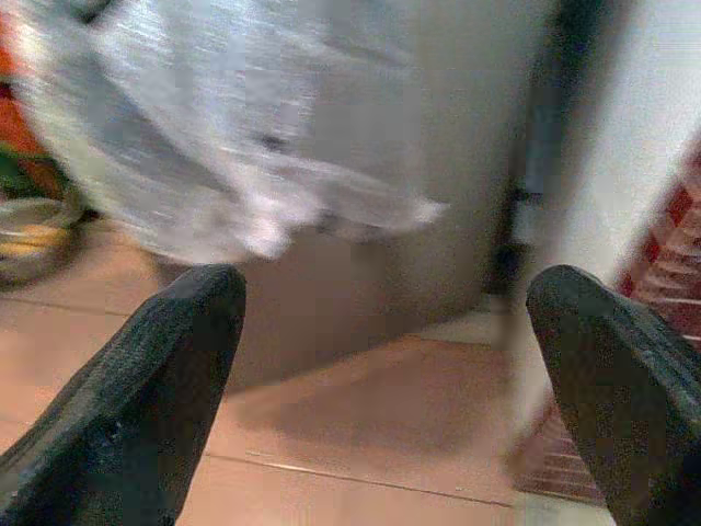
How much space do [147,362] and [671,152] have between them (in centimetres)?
42.9

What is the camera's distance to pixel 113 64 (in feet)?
1.078

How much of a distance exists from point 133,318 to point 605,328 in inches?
3.07

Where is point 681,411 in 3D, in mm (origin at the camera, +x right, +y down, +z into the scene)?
(44, 21, 59)

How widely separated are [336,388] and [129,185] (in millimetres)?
586

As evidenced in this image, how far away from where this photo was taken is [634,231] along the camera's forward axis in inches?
15.98

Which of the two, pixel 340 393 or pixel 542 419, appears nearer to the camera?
pixel 542 419

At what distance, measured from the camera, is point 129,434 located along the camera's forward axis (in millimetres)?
59

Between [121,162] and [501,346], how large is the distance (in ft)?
2.499

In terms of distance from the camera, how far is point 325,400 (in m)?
0.850

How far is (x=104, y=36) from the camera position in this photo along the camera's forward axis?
0.317 m

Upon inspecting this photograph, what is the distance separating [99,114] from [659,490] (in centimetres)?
41.8

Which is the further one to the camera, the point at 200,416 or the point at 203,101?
the point at 203,101

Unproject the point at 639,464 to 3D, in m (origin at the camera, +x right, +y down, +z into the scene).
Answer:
(0.044, 0.031, 0.067)

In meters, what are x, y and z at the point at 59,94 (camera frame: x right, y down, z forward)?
(-0.234, -0.130, 0.356)

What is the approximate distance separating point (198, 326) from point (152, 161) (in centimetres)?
36.0

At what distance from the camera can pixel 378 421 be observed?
2.676ft

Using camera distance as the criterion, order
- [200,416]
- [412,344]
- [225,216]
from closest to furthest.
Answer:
[200,416] → [225,216] → [412,344]

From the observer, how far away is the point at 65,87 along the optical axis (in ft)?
1.154

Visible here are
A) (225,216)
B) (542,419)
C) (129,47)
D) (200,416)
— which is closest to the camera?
(200,416)

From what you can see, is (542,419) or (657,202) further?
(542,419)

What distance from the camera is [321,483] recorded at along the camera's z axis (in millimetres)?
749

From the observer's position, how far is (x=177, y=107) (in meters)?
0.341
